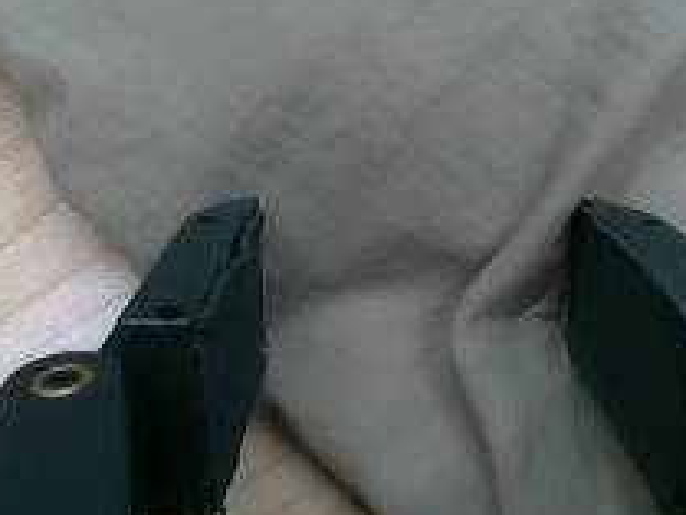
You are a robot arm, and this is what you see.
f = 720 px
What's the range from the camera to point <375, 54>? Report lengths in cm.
Approx. 10.5 cm.
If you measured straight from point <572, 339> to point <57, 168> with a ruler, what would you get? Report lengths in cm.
Approx. 7.9 cm.
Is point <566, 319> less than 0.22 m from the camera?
Yep.
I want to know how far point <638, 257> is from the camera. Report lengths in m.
Approx. 0.082 m.
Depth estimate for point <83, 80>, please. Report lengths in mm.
Approx. 107 mm.
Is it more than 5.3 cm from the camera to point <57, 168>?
Yep.
